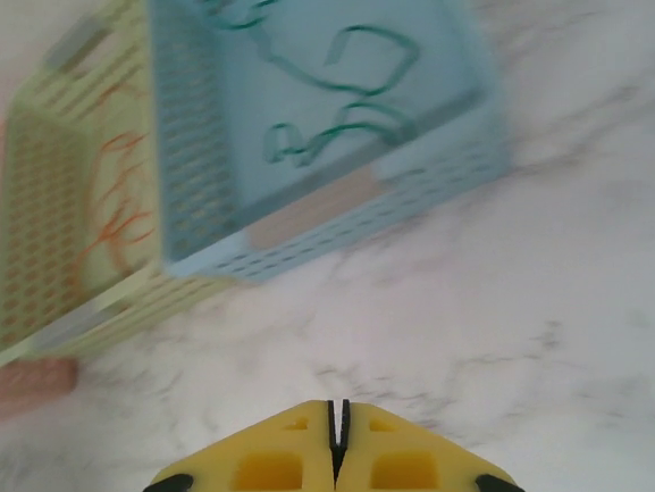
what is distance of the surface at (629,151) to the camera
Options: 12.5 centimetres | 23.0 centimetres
23.0 centimetres

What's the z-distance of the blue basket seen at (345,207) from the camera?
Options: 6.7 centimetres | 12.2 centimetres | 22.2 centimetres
22.2 centimetres

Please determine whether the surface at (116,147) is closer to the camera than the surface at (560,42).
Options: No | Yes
No

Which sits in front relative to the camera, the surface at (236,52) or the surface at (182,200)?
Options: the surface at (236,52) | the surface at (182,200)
the surface at (182,200)

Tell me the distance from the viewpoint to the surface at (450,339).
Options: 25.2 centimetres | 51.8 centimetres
25.2 centimetres

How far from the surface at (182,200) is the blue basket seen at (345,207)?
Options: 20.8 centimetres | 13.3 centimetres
13.3 centimetres

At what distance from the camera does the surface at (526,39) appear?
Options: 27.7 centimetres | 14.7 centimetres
27.7 centimetres

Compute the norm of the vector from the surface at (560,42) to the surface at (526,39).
2.0 centimetres

